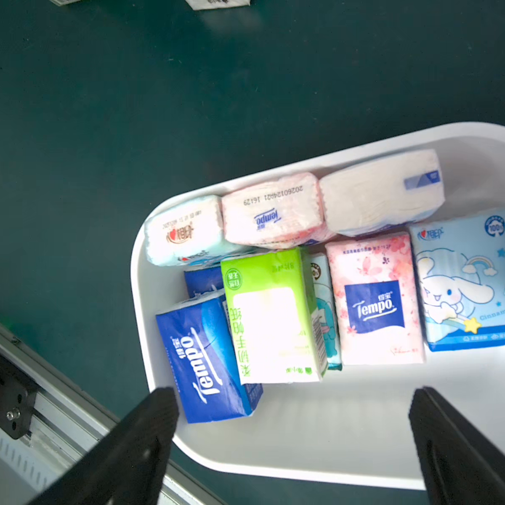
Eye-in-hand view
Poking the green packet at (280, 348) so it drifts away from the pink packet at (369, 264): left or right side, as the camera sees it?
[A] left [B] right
[B] right
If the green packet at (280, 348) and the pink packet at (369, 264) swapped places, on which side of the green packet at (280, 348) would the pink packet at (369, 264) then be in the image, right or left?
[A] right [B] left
[B] left
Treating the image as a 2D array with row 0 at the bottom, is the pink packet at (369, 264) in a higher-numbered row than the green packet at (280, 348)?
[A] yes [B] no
[A] yes
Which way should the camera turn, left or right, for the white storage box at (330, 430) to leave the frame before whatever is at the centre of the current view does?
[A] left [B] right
[A] left
